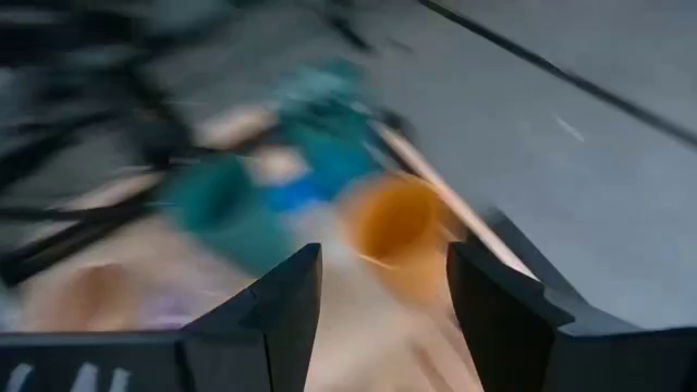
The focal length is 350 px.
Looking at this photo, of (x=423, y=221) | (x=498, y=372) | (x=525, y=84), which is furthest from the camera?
(x=525, y=84)

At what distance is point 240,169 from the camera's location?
316 millimetres

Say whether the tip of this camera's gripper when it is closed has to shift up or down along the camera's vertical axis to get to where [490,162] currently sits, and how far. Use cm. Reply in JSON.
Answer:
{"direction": "up", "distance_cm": 17.0}

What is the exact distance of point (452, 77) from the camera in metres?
2.005

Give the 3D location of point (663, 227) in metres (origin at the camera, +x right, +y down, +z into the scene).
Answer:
(1.111, 0.111, 1.257)

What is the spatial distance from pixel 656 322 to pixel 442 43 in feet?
5.948

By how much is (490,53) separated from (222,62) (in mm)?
1944

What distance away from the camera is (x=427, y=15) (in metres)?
2.440

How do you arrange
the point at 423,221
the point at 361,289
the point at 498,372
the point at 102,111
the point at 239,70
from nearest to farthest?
the point at 498,372, the point at 423,221, the point at 361,289, the point at 102,111, the point at 239,70

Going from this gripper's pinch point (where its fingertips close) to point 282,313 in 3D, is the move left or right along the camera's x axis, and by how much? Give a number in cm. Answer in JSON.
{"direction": "left", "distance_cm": 2.4}

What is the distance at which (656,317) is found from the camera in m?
1.100

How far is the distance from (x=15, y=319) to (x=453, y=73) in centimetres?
205.1

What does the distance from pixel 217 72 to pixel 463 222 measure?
2.634m

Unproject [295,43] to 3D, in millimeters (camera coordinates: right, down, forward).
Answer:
(-447, -1149, 2635)

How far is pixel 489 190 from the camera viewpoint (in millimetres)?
1517

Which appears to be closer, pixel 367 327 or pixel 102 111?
pixel 367 327

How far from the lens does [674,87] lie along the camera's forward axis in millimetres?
1610

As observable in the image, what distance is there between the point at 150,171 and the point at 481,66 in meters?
1.855

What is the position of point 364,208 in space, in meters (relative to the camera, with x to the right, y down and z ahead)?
(0.007, 0.010, 0.277)

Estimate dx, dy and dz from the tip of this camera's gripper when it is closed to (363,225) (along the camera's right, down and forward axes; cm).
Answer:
(-0.4, 0.4, 16.2)

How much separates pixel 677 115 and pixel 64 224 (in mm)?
2187

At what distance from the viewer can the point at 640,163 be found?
142.4 cm

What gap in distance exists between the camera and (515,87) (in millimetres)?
1840

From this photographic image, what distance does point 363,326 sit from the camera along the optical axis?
1.049 feet

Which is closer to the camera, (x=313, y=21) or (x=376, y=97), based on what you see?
(x=376, y=97)

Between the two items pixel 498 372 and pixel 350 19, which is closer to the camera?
pixel 498 372

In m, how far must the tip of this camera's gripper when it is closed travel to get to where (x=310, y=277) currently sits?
0.033
